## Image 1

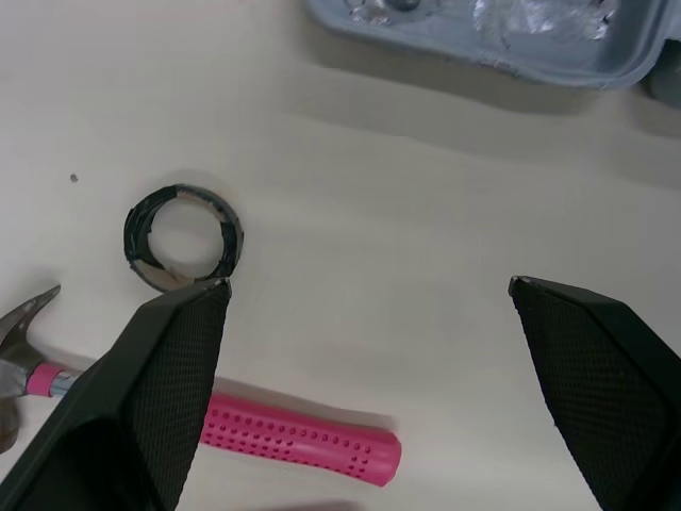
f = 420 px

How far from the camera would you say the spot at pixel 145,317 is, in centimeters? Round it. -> 7
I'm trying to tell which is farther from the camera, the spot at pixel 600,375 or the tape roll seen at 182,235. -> tape roll seen at 182,235
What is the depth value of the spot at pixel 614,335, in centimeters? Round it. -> 7
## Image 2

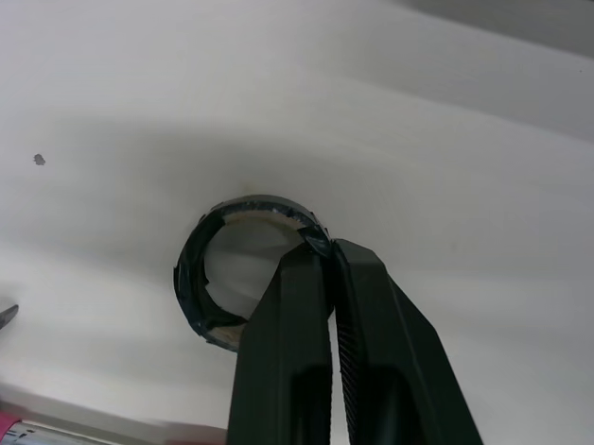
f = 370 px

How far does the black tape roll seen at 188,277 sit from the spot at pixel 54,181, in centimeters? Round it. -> 5
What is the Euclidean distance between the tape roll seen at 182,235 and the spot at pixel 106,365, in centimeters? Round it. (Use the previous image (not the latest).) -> 12
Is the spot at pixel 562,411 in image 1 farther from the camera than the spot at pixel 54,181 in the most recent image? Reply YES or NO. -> NO
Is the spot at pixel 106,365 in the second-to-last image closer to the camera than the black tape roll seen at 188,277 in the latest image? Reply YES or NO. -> YES
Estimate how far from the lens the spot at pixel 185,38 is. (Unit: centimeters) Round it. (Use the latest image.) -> 10
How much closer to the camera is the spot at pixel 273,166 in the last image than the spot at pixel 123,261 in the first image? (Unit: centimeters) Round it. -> 7
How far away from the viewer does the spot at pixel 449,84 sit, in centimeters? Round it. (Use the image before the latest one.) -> 16
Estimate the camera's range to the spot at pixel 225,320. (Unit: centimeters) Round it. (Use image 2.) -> 10
